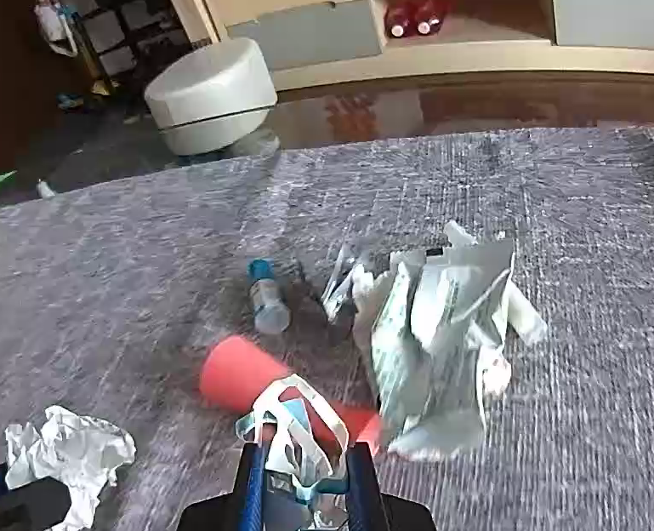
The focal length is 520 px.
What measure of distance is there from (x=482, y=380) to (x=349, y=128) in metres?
0.320

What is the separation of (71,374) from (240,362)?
0.504 ft

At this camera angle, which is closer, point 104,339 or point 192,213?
point 104,339

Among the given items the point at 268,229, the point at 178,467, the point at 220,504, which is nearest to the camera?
the point at 220,504

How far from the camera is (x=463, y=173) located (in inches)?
14.84

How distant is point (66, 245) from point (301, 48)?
126.5 cm

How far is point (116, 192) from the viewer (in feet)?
1.654

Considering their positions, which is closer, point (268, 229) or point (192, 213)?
point (268, 229)

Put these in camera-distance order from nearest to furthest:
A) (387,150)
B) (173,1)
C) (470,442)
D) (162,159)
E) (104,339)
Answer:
(470,442), (104,339), (387,150), (162,159), (173,1)

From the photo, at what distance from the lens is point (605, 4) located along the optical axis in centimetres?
117.4

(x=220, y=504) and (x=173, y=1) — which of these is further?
(x=173, y=1)

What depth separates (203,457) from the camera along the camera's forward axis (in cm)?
25.0

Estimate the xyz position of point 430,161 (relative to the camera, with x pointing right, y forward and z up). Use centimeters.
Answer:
(8.0, 39.6, 8.2)

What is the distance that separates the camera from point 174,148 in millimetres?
559

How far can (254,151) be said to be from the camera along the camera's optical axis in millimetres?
489

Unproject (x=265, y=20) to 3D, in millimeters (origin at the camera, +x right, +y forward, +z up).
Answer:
(-177, 1484, 759)

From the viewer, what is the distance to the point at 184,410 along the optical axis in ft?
0.893

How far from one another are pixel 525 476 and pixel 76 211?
19.03 inches

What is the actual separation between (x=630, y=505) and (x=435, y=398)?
0.333 feet

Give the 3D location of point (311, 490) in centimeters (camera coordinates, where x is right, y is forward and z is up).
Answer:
(-0.4, 13.0, -6.0)

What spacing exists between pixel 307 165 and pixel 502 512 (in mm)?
321

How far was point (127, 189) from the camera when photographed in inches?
19.82

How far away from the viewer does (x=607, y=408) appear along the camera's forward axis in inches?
8.40
